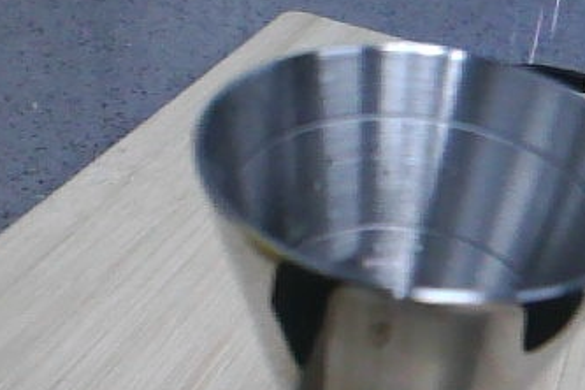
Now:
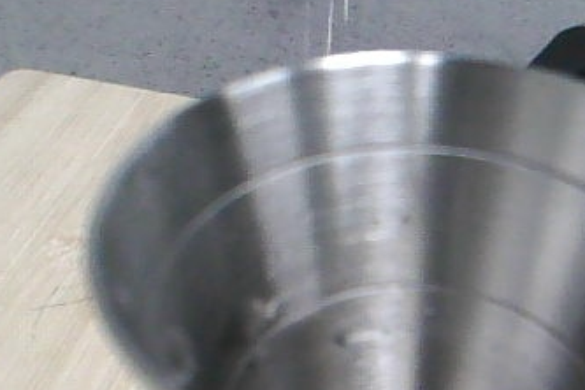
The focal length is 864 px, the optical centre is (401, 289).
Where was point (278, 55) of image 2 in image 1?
[506, 23]
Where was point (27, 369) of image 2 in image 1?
hidden
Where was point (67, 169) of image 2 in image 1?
hidden
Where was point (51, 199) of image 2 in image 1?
hidden
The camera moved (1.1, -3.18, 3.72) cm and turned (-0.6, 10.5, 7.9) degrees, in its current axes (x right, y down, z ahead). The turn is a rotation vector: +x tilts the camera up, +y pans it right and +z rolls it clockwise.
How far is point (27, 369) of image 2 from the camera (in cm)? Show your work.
In image 1: hidden, so can't triangulate
Depth by eye ≈ 21.7 cm
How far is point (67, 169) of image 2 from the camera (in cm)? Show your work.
In image 1: hidden, so can't triangulate
Depth by eye ≈ 28.8 cm
